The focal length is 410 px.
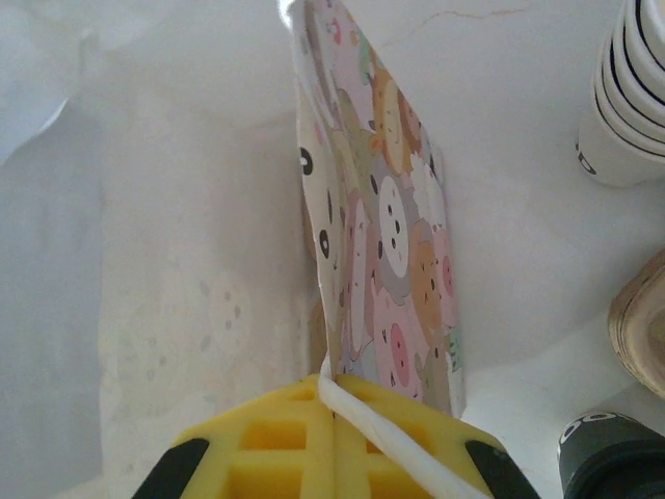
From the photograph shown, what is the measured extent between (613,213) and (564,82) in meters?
0.107

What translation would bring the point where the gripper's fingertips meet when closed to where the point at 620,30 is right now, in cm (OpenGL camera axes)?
(11.7, 12.3, -7.2)

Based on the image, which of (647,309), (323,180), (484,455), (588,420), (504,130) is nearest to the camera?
(484,455)

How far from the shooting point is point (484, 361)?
31.6 centimetres

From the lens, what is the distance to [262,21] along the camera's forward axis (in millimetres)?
418

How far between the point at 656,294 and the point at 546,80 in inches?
7.27

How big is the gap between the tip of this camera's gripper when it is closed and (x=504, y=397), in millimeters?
264

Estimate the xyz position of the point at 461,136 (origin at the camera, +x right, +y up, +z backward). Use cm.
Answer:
(10.9, 9.3, -33.7)

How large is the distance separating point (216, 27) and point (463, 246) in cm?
35.0

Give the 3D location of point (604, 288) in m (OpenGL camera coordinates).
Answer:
(0.197, -0.028, -0.292)

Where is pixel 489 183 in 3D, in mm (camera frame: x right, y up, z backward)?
(128, 53, -326)

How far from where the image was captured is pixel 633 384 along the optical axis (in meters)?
0.280

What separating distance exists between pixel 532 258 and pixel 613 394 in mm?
108

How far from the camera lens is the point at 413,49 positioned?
0.358 meters

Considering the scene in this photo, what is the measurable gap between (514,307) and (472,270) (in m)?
0.042

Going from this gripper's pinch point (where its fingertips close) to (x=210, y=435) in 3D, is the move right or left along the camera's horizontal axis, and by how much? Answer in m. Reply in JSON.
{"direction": "left", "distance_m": 0.021}

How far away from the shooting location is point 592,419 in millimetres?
269

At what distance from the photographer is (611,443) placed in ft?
0.666

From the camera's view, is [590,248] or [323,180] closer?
[323,180]

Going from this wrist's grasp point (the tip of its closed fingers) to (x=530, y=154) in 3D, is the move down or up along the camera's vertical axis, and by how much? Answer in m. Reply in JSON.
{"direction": "up", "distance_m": 0.108}

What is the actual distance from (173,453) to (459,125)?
33.5cm

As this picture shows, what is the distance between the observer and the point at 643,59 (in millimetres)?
150

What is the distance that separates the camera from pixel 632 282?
0.876 feet

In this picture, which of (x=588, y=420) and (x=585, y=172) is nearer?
(x=588, y=420)

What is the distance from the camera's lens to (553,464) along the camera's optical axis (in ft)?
0.963

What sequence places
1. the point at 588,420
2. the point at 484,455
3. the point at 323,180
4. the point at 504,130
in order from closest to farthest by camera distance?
the point at 484,455, the point at 323,180, the point at 588,420, the point at 504,130

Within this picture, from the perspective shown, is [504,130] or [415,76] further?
[415,76]
